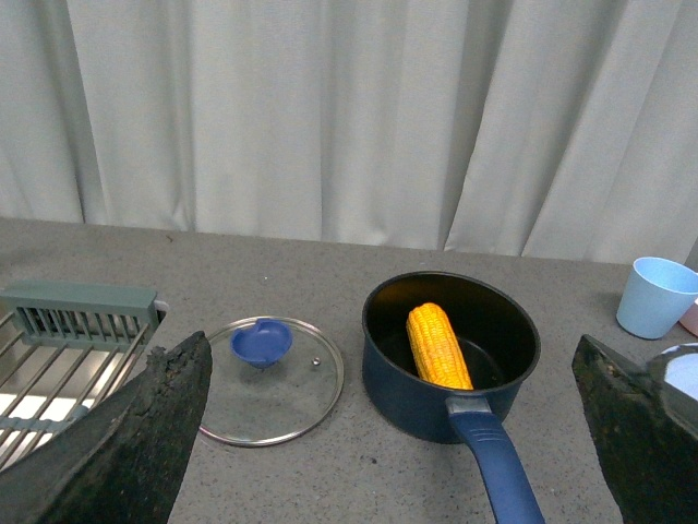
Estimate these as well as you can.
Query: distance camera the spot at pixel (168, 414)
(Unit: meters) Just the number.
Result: 0.078
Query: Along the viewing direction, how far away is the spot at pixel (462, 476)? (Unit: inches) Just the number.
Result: 15.1
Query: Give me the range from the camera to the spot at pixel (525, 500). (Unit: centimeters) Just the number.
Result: 27.4
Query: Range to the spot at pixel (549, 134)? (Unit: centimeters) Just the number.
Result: 60.9
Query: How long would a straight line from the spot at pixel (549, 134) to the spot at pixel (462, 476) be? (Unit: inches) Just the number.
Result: 18.6
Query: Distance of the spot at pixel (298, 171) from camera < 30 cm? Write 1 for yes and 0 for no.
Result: 0
